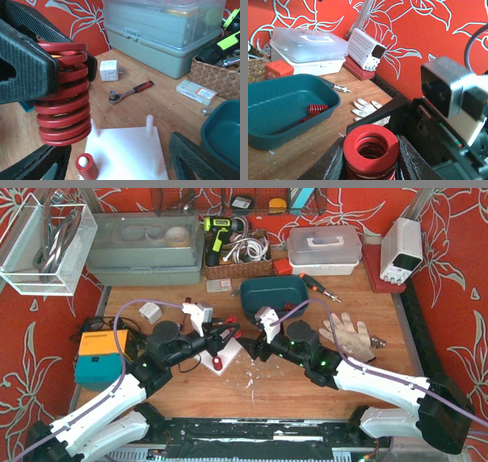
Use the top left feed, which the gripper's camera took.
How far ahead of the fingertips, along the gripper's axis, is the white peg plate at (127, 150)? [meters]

0.141 m

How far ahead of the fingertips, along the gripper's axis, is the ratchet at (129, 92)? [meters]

0.323 m

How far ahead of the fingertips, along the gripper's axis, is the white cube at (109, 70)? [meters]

0.385 m

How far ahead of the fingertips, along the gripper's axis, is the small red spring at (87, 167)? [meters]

0.080 m

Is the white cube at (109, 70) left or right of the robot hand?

left

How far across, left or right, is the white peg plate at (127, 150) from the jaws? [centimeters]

right 1.5 cm

